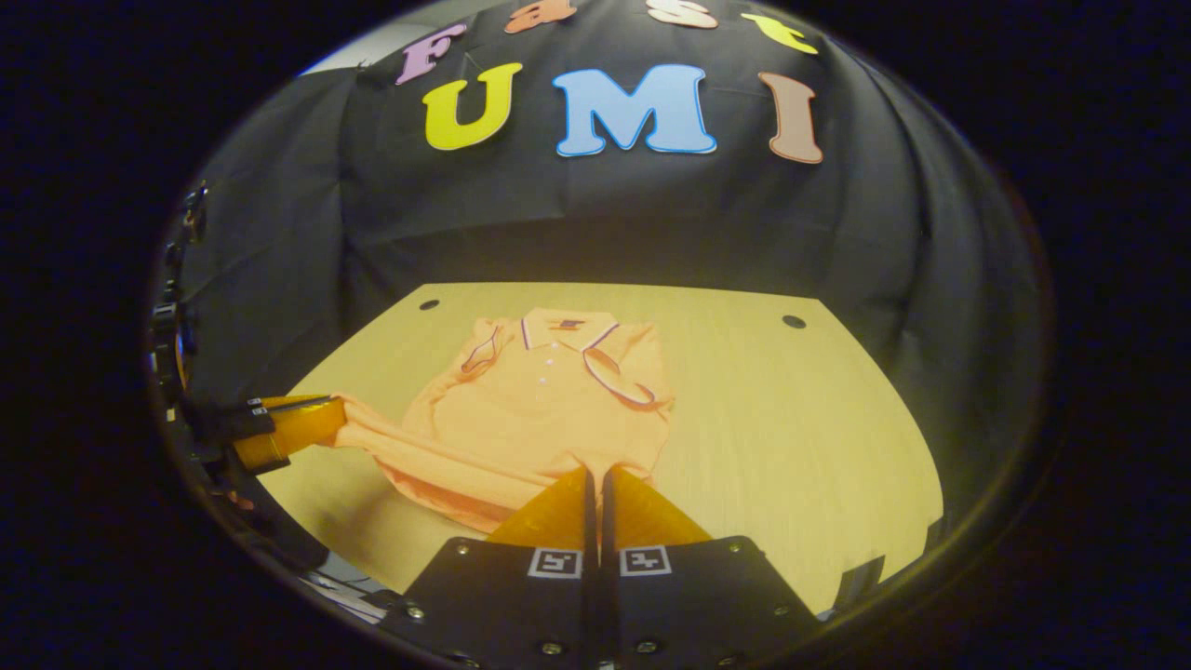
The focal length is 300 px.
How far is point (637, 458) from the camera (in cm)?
28.6
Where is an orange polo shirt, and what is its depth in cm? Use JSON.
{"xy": [547, 403], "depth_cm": 36.0}
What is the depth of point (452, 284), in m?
0.736
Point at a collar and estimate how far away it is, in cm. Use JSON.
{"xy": [577, 328], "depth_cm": 50.0}
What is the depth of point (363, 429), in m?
0.156
